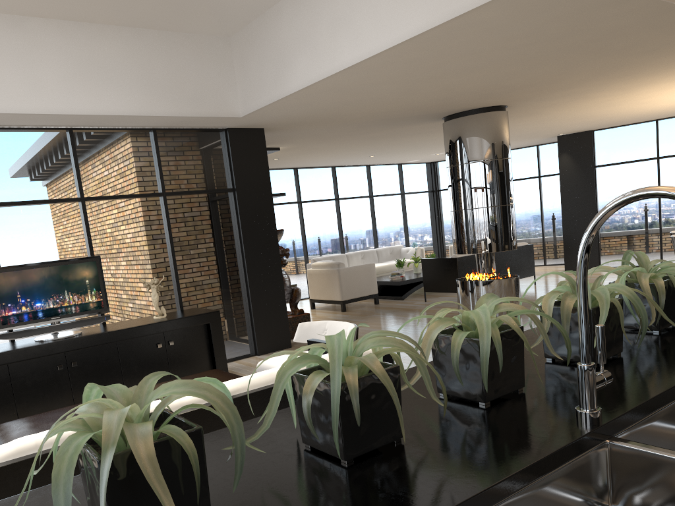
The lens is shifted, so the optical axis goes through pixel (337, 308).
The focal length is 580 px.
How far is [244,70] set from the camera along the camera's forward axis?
604cm

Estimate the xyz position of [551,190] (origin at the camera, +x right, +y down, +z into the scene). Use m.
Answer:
(4.82, -2.66, 13.12)

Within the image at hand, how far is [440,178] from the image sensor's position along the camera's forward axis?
14.4m

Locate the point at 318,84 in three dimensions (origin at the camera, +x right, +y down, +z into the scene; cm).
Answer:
(-17, -201, 519)

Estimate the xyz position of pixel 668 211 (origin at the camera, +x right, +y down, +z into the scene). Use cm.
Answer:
(625, -184, 1098)

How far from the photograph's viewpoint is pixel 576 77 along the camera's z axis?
6179 millimetres

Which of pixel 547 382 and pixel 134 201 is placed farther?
pixel 134 201

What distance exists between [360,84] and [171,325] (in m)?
2.94

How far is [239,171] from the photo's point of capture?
6.89 m

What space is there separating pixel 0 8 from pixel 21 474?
442 centimetres

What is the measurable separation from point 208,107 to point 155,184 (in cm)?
105

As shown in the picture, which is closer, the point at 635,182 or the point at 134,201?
the point at 134,201

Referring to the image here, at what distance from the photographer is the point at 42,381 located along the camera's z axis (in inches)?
204

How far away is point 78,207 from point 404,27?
3728mm

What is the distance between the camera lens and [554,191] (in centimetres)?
1308

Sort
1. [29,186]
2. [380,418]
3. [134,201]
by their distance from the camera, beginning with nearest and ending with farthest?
[380,418]
[29,186]
[134,201]

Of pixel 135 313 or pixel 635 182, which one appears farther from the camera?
pixel 635 182

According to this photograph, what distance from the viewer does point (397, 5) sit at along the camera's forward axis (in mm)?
4202

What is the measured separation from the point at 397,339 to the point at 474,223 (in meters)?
6.89

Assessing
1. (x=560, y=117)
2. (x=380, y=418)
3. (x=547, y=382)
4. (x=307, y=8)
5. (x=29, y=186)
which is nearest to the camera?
(x=380, y=418)

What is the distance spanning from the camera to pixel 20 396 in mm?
5091

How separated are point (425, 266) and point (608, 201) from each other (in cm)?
441

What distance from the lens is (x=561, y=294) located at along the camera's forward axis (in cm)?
153
